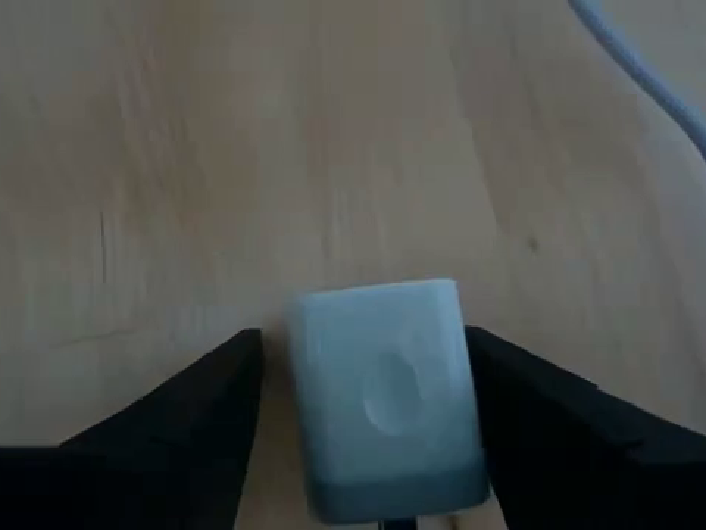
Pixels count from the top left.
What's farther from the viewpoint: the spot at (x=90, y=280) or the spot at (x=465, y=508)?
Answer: The spot at (x=90, y=280).
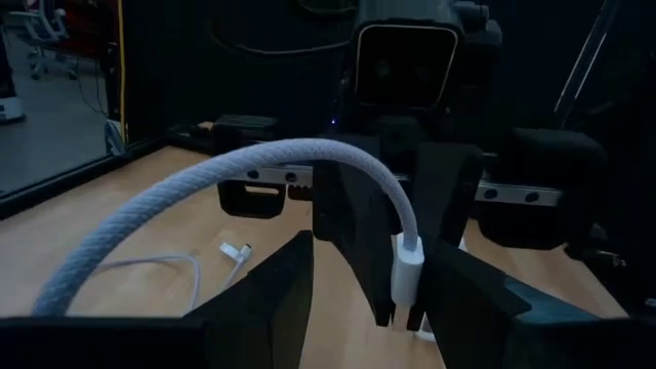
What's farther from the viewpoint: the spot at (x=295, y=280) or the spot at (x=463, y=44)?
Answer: The spot at (x=463, y=44).
